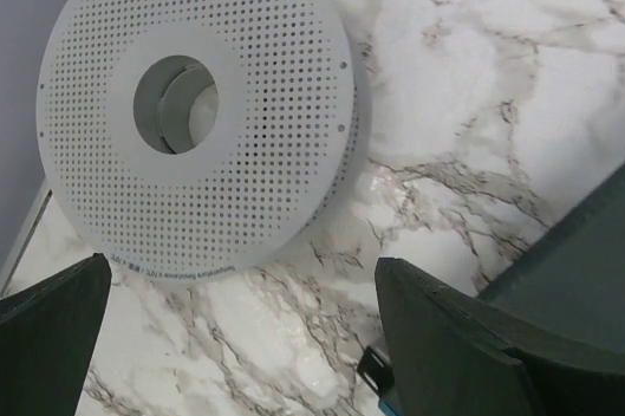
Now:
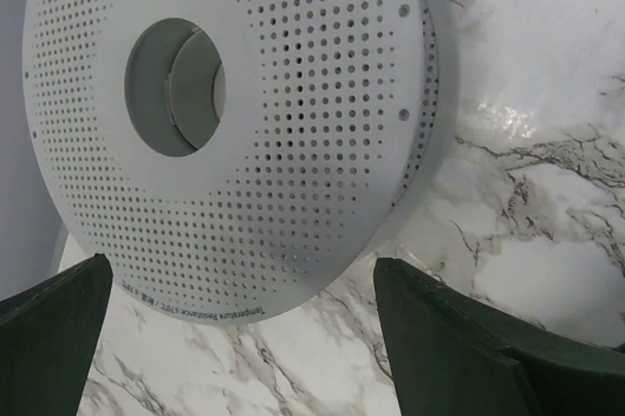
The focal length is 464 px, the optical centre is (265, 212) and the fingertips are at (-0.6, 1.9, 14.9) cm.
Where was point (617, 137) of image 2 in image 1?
[466, 162]
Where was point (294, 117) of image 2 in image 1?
[268, 127]
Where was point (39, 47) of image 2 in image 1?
[59, 66]
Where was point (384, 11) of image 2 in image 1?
[331, 64]
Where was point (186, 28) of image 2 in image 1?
[181, 66]
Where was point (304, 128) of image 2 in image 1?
[274, 134]
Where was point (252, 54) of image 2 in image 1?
[240, 84]
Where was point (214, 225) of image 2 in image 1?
[200, 204]
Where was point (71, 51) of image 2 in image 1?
[89, 71]
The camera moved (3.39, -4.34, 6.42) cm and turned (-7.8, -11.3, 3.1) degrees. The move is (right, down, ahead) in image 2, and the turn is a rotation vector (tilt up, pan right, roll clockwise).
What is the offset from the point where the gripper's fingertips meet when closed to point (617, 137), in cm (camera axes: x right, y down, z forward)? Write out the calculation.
In image 1: (466, 162)
Lens distortion: small
With the camera's turn undone = (466, 162) rotated by (7.8, 11.3, -3.1) degrees = (589, 71)
Shift in y = 71 - 137 = -66 px
Pixels from centre = 71 - 212 = -141 px
Depth = (focal length × move down - pixels from centre × move ahead) / shift = (464 × (-4.34) - (-141) × 6.42) / (-66) = (-2013.76 - (-905.22)) / (-66) = -1108.54 / (-66) = 16.8 cm
Right of the camera = (x - centre x) × depth / focal length = (617 - 265) × 16.8 / 464 = 12.7 cm
Down from the camera = (y - centre y) × depth / focal length = (137 - 212) × 16.8 / 464 = -2.7 cm
Offset = (right, down, depth) - fingertips = (12.7, -2.7, 16.8) - (-0.6, 1.9, 14.9) = (13.3, -4.6, 1.9) cm
Between the fingers? no
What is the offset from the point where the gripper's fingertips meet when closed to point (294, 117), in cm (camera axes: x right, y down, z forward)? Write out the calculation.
In image 1: (268, 127)
Lens distortion: small
With the camera's turn undone = (268, 127) rotated by (7.8, 11.3, -3.1) degrees = (356, 54)
Shift in y = 54 - 117 = -63 px
Pixels from centre = 54 - 212 = -158 px
Depth = (focal length × move down - pixels from centre × move ahead) / shift = (464 × (-4.34) - (-158) × 6.42) / (-63) = (-2013.76 - (-1014.36)) / (-63) = -999.4 / (-63) = 15.9 cm
Right of the camera = (x - centre x) × depth / focal length = (294 - 265) × 15.9 / 464 = 1.0 cm
Down from the camera = (y - centre y) × depth / focal length = (117 - 212) × 15.9 / 464 = -3.3 cm
Offset = (right, down, depth) - fingertips = (1.0, -3.3, 15.9) - (-0.6, 1.9, 14.9) = (1.6, -5.2, 1.0) cm
Between the fingers? no
